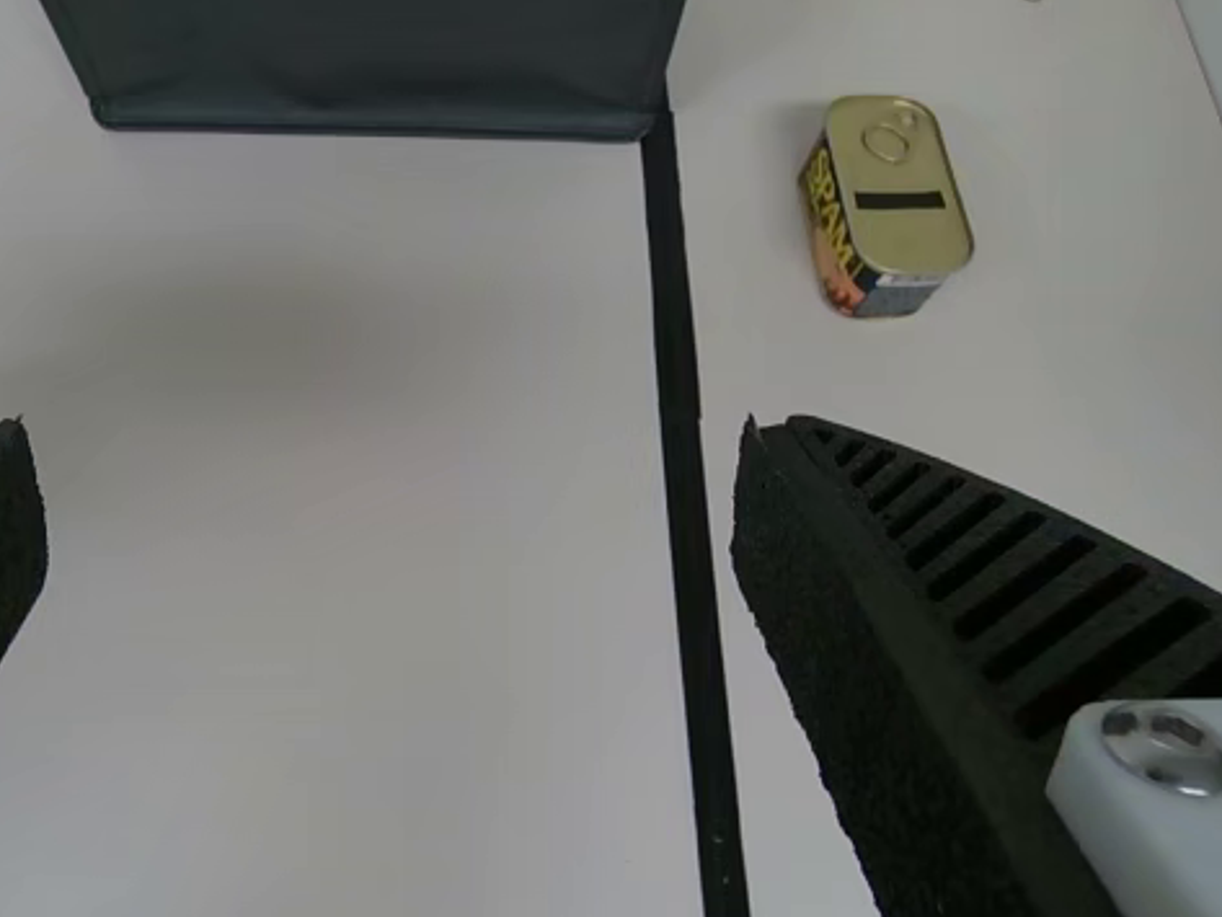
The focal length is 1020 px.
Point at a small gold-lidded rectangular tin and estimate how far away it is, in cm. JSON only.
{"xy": [882, 192], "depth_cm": 46.7}
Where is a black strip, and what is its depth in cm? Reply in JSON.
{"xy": [670, 267], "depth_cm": 50.0}
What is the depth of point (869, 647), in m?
0.081
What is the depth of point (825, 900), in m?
0.384
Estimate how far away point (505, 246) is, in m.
0.502
